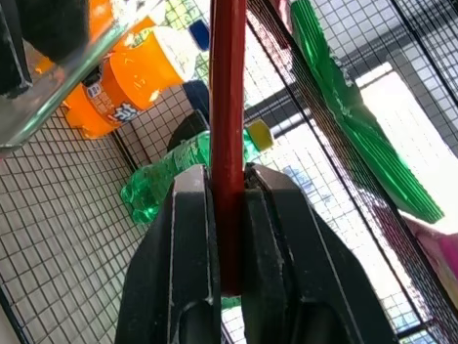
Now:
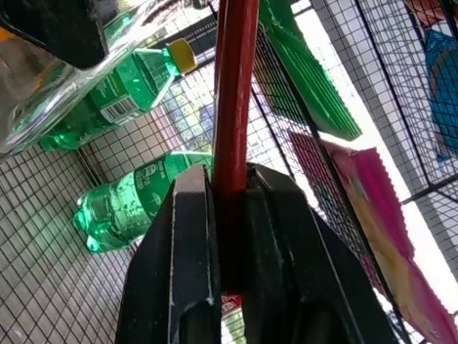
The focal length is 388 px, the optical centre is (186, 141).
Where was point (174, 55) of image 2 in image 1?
[252, 134]
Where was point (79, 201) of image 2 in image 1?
hidden
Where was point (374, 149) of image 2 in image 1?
out of view
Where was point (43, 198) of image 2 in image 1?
hidden
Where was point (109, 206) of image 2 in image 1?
hidden
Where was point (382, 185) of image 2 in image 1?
out of view
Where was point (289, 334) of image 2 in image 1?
on the gripper
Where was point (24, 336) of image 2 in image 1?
out of view
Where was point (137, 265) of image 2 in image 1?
on the gripper
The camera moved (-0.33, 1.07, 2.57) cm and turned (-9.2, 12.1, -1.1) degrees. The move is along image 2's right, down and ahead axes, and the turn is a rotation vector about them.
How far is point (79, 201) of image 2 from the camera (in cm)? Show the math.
Match in image 1: hidden, so can't triangulate
Depth ≈ 35.7 cm
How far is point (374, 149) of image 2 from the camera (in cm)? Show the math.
Match in image 1: out of view, so can't triangulate
Depth ≈ 19.7 cm
